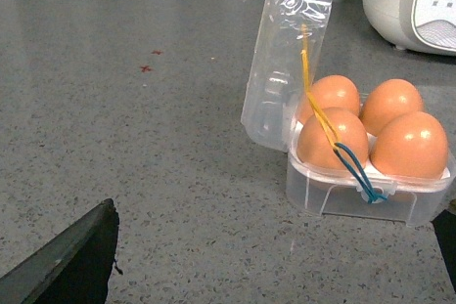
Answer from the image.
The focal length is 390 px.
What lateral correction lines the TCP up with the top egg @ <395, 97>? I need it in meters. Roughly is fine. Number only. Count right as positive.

+0.09

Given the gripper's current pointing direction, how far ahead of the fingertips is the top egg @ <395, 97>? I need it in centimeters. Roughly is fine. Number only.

15

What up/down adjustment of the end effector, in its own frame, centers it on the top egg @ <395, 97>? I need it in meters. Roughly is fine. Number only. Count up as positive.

-0.04

